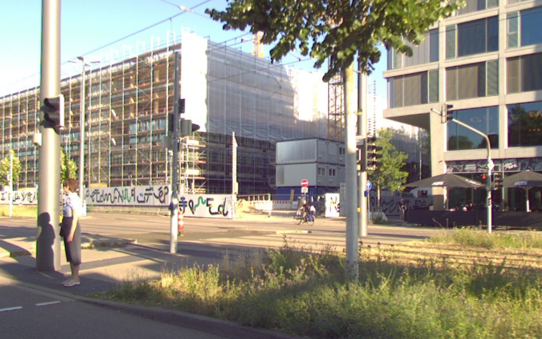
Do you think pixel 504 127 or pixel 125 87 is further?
pixel 125 87

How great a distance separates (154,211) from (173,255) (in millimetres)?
41586

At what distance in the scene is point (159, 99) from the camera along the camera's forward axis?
65801mm

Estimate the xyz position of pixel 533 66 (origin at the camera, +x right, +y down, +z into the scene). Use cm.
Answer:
(1778, -676, 3664)

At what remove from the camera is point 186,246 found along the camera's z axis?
46.2 ft

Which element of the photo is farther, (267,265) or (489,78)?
(489,78)

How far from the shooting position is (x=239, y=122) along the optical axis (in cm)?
7133

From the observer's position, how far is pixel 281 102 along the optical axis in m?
79.0

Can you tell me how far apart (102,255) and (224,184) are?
57.0m

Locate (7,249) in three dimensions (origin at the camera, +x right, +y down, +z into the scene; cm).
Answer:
(-631, 185, 1201)

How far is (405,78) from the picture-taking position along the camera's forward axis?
1664 inches

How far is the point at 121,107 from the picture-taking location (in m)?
71.1

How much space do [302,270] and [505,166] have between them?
32.2 meters

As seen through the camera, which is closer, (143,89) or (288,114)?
(143,89)

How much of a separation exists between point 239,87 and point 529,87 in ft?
136

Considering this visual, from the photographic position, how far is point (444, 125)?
132 ft

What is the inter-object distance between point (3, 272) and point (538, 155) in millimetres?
35175

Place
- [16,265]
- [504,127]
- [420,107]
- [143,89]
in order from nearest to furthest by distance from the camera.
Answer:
[16,265] → [504,127] → [420,107] → [143,89]

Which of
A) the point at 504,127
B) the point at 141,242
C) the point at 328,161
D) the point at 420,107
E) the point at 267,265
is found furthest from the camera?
the point at 328,161

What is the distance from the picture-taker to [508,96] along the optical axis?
3726cm

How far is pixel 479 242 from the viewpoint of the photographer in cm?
1478

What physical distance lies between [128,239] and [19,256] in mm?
4909

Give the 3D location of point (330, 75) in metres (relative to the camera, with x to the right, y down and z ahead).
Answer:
(0.71, -1.11, 6.37)
